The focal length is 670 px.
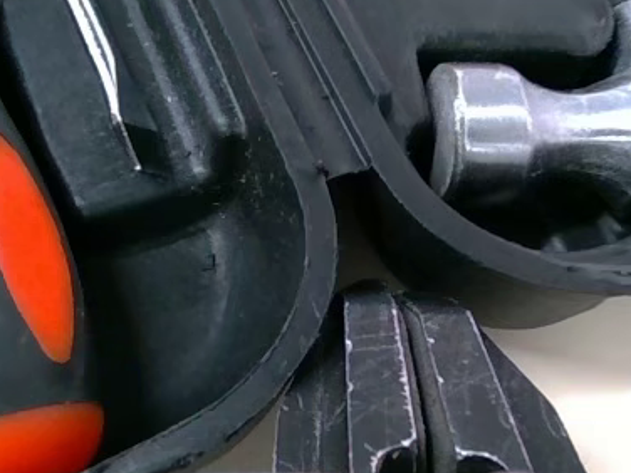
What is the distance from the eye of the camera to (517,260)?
0.088 m

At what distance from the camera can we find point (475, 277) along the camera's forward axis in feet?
0.295

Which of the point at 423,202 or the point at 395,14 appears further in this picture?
the point at 395,14

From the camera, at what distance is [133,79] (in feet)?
0.349

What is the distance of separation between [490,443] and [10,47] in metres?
0.101

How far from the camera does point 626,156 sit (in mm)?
108

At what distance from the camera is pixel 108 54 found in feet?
0.373

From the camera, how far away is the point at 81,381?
8.7 centimetres

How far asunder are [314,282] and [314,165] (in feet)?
0.060

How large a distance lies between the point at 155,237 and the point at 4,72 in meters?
0.039

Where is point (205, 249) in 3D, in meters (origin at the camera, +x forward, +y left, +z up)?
(0.108, 0.018, -0.002)

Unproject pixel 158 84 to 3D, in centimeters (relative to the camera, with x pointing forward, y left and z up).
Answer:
(10.6, 2.4, 2.4)

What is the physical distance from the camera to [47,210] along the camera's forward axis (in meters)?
0.100

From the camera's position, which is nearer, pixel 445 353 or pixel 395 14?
pixel 445 353

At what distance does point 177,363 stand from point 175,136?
3.5cm

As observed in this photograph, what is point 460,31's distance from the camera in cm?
11.9

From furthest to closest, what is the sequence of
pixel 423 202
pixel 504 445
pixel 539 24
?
pixel 539 24
pixel 423 202
pixel 504 445

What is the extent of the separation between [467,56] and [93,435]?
8.8 centimetres

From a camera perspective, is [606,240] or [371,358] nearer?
[371,358]

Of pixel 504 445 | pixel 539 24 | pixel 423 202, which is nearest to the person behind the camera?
pixel 504 445

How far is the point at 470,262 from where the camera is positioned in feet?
0.286

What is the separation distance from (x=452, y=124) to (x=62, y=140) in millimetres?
64

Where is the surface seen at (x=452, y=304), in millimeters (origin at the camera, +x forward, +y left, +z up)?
(85, -18, -9)
